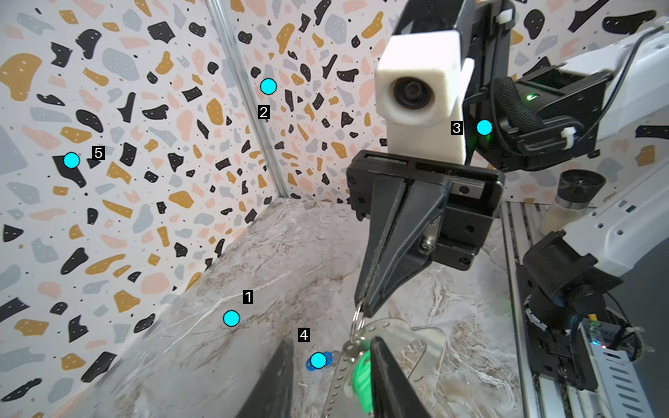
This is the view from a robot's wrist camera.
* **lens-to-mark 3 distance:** 8 inches
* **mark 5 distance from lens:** 17 inches
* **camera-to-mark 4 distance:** 16 inches
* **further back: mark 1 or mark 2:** Mark 2
